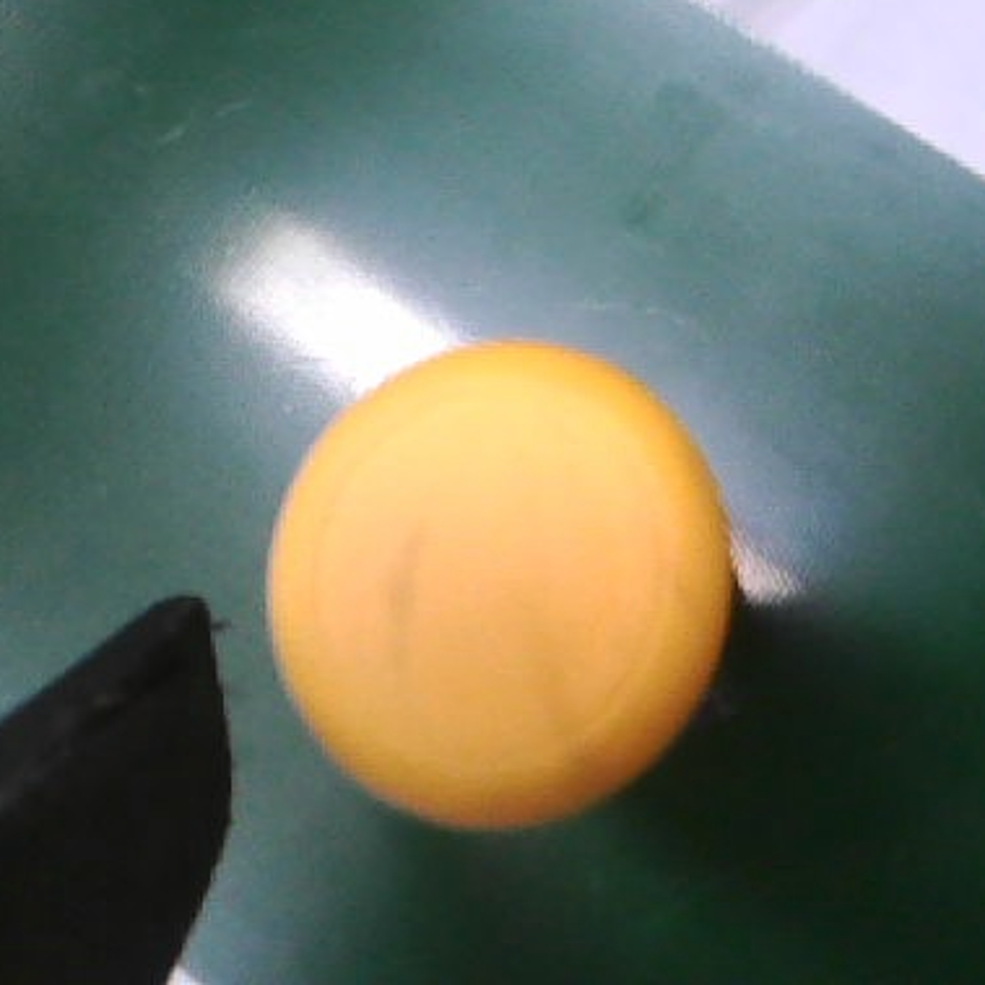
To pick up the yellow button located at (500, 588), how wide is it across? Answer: Roughly 38mm
